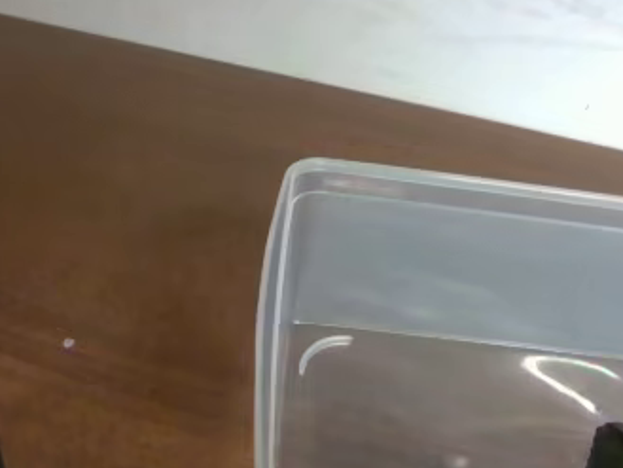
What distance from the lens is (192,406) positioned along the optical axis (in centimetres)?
29.4

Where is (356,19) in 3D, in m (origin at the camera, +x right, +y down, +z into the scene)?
(0.043, -0.205, 0.591)

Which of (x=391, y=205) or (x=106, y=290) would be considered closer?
(x=391, y=205)

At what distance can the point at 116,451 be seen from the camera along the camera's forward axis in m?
0.27

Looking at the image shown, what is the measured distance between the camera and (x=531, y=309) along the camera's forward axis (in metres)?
0.35

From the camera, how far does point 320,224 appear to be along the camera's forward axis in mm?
320

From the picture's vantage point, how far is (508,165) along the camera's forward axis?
535 mm

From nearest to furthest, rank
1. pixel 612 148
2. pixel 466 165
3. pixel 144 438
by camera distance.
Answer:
pixel 144 438 → pixel 466 165 → pixel 612 148

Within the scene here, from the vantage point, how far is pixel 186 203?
0.43m

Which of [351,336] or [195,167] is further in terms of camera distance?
[195,167]

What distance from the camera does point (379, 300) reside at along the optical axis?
0.35 metres

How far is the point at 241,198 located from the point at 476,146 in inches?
9.26

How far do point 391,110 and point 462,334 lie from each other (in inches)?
11.75

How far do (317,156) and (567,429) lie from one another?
28.5 cm

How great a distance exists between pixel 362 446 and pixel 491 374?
91 millimetres

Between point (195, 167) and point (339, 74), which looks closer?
point (195, 167)

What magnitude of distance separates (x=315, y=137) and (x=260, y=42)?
0.513 feet

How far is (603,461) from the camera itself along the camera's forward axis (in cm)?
9.1

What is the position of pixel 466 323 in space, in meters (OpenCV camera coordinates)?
(0.089, 0.051, 0.356)

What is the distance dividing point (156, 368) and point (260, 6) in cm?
41.8

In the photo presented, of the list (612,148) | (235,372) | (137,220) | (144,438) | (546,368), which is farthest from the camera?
(612,148)

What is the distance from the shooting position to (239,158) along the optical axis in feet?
1.61

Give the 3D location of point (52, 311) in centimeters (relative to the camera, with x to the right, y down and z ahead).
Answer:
(-14.1, 4.2, 33.2)
